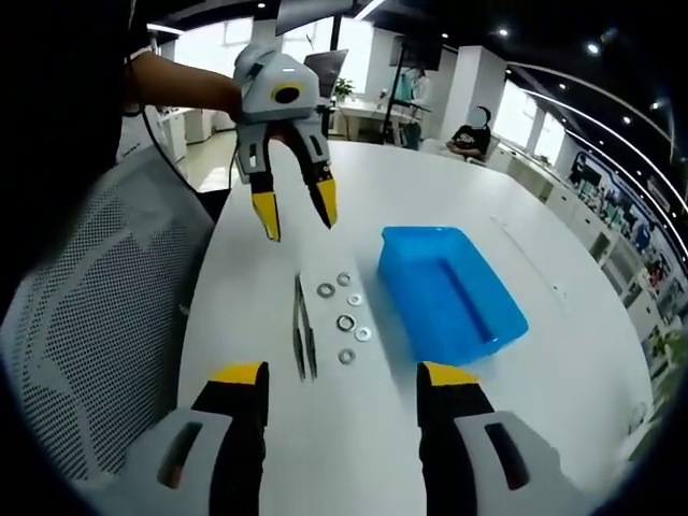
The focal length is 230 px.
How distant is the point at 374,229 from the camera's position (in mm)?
341

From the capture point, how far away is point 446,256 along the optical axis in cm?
30.0

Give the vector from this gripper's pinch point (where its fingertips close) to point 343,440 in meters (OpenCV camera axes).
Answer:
(-0.006, 0.077, 0.012)

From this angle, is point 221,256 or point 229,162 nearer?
point 221,256

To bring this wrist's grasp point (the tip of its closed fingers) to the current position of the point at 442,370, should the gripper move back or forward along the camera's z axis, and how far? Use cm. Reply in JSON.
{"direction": "back", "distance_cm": 3.4}

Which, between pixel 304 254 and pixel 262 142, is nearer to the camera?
pixel 262 142

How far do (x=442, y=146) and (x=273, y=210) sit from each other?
91.55 inches

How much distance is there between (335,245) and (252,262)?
0.366ft

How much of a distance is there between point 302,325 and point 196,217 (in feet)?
0.73

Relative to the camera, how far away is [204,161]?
7.599 feet

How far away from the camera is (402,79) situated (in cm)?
138.4

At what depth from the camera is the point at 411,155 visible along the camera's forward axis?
0.71 m

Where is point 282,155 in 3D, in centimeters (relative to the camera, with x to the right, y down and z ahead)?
(-17.1, -28.8, 54.7)

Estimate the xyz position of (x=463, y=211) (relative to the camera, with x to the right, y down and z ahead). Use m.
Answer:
(0.261, -0.114, 0.447)

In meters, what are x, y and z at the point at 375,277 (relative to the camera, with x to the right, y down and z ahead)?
(0.035, 0.018, 0.270)

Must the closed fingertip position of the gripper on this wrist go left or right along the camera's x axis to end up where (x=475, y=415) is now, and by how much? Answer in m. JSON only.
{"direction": "right", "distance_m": 0.042}

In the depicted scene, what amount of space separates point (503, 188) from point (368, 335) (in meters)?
0.83

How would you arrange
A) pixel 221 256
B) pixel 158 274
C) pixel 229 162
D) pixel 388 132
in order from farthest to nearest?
pixel 229 162, pixel 388 132, pixel 221 256, pixel 158 274

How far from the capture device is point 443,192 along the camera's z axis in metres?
0.50

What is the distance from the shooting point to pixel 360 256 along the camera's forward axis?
0.29m

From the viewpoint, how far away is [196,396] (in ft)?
0.45

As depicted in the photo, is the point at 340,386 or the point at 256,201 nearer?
the point at 340,386

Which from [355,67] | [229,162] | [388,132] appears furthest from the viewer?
[355,67]

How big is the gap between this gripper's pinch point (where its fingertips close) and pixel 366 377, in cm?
6.9

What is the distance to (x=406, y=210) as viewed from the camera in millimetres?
402

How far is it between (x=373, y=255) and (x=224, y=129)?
187.97 inches

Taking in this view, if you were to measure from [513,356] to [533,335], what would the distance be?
0.216 feet
